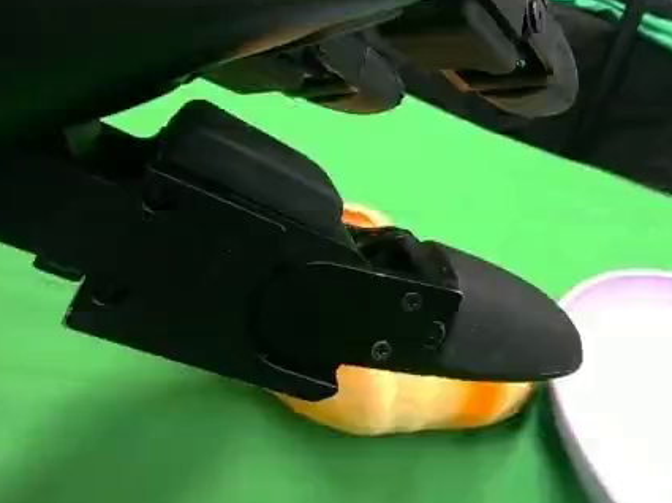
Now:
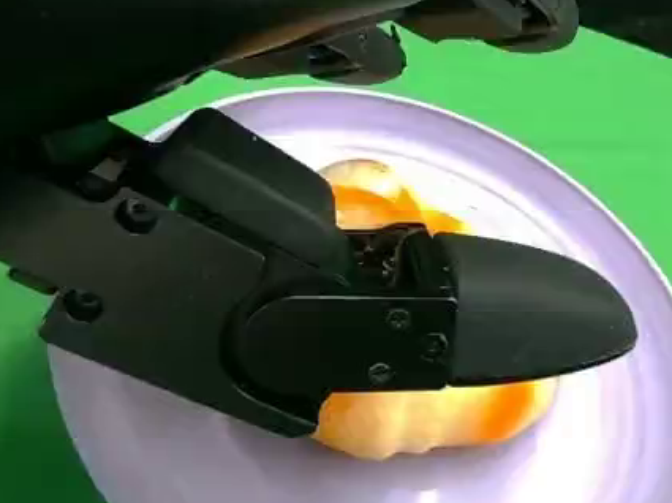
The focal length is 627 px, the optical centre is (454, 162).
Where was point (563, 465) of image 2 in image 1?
out of view
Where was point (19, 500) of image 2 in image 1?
out of view
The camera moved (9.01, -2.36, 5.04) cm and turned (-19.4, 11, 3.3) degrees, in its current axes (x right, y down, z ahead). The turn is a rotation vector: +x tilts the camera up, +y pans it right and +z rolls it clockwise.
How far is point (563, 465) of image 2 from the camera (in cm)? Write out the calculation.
Match in image 1: out of view, so can't triangulate
Estimated depth ≈ 18.0 cm
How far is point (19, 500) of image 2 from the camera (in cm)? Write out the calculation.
Match in image 1: out of view, so can't triangulate
Estimated depth ≈ 13.2 cm
